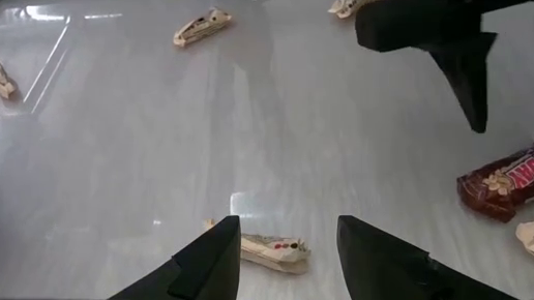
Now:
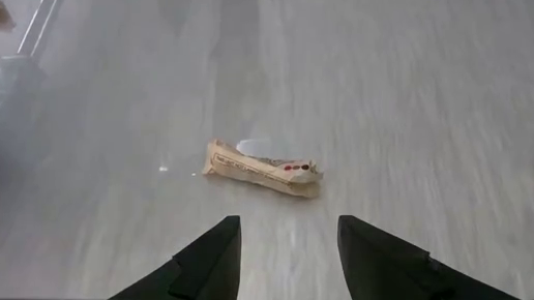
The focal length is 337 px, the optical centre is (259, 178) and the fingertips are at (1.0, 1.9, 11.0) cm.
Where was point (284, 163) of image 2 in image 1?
[274, 241]
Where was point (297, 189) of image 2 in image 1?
[287, 267]
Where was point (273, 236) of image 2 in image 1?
out of view
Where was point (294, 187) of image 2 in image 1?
[284, 265]
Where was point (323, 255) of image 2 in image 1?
out of view
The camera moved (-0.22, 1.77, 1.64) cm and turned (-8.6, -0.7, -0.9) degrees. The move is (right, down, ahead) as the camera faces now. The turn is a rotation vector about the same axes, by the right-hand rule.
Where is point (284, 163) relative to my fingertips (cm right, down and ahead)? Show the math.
Match in image 1: (274, 241)
Lens distortion: small
Without the rotation = (274, 241) rotated by (8.6, 0.7, 0.9) degrees = (277, 190)
Disparity in y = 190 - 163 = 27 px
Pixels from centre = 190 - 178 = 12 px
Depth = (focal length * move down - pixels from centre * move ahead) / disparity = (337 * 1.77 - 12 * 1.64) / 27 = (596.49 - 19.68) / 27 = 576.81 / 27 = 21.4 cm
Right of the camera = (x - centre x) * depth / focal length = (284 - 259) * 21.4 / 337 = 1.6 cm
Down from the camera = (y - centre y) * depth / focal length = (163 - 178) * 21.4 / 337 = -1.0 cm
From the fingertips = (right, down, depth) - fingertips = (1.6, -1.0, 21.4) - (1.0, 1.9, 11.0) = (0.6, -2.9, 10.4) cm
If I closed now, would that point be between the fingertips? no
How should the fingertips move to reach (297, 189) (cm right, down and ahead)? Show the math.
Match in image 1: (287, 267)
Lens distortion: small
Without the rotation = (287, 267) rotated by (8.6, 0.7, 0.9) degrees = (289, 215)
Disparity in y = 215 - 189 = 26 px
Pixels from centre = 215 - 178 = 37 px
Depth = (focal length * move down - pixels from centre * move ahead) / disparity = (337 * 1.77 - 37 * 1.64) / 26 = (596.49 - 60.68) / 26 = 535.81 / 26 = 20.6 cm
Right of the camera = (x - centre x) * depth / focal length = (297 - 259) * 20.6 / 337 = 2.3 cm
Down from the camera = (y - centre y) * depth / focal length = (189 - 178) * 20.6 / 337 = 0.7 cm
From the fingertips = (right, down, depth) - fingertips = (2.3, 0.7, 20.6) - (1.0, 1.9, 11.0) = (1.3, -1.2, 9.6) cm
If I closed now, would that point be between the fingertips? no
